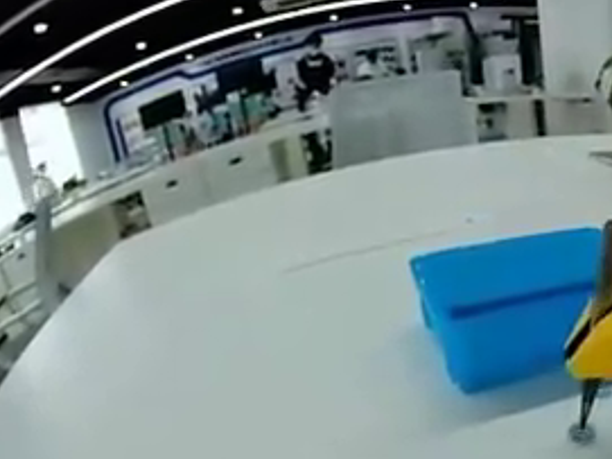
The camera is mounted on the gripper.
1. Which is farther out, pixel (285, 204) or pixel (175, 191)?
Pixel (175, 191)
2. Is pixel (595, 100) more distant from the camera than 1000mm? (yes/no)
Yes
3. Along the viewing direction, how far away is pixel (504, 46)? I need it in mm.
Approximately 4824mm
